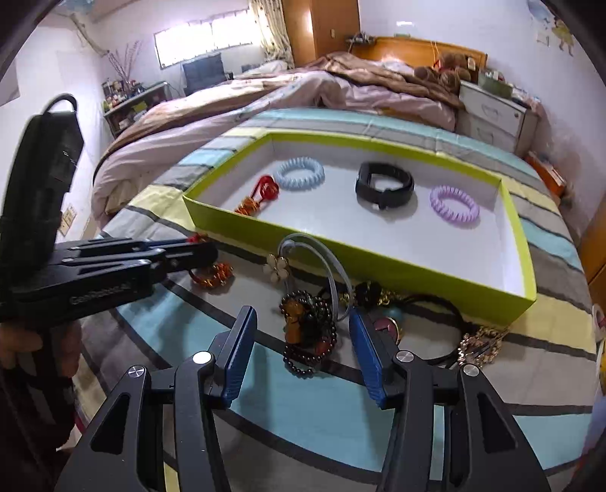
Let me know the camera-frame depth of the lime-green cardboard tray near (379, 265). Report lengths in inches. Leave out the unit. 5.0
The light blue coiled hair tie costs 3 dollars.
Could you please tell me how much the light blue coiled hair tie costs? 3 dollars
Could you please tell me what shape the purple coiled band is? It is shaped like a ring.
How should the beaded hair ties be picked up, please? Grip them gently and lift slowly so the beads don't snag or come loose.
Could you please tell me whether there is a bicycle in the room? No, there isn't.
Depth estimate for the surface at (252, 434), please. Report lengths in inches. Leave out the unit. 3.6
